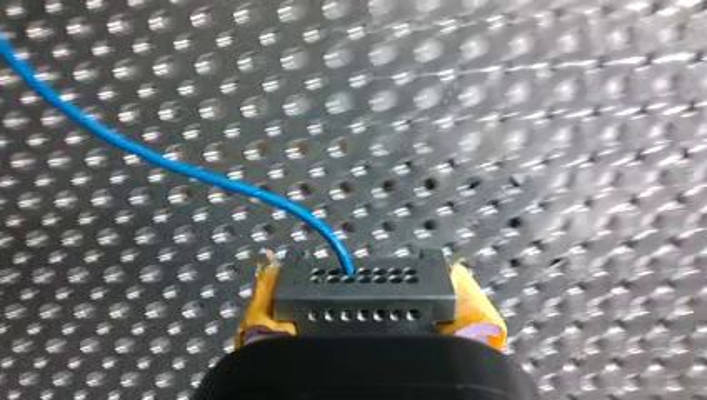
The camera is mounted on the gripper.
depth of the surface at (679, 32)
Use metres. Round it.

~0.21 metres.

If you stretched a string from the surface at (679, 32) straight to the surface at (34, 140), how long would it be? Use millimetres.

~300 millimetres.

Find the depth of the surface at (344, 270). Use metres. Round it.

~0.13 metres.

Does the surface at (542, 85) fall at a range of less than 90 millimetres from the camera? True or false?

False.

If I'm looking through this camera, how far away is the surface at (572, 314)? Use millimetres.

~242 millimetres.

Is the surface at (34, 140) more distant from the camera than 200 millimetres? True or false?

True.

